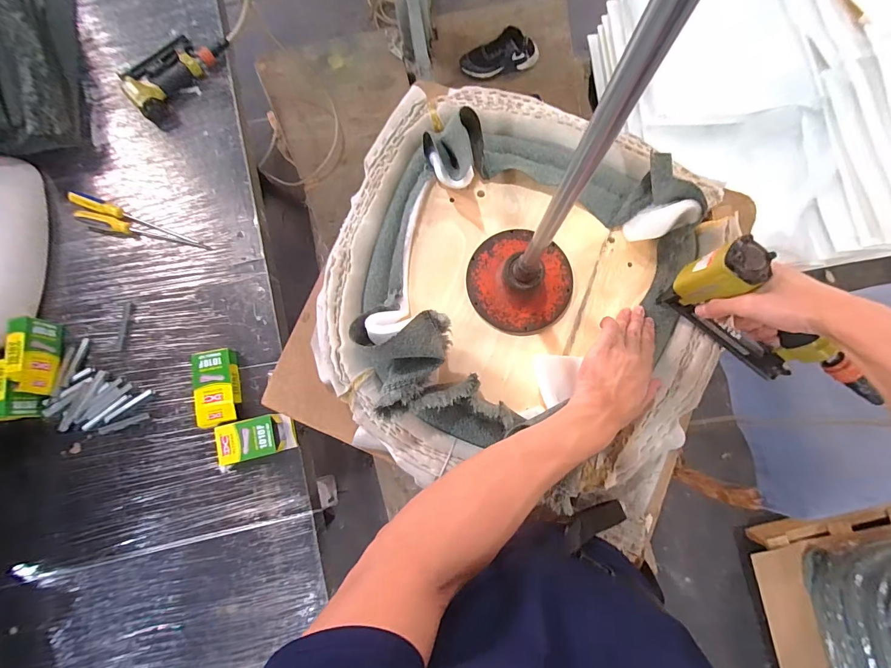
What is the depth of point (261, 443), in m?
0.772
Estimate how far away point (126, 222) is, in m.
0.861
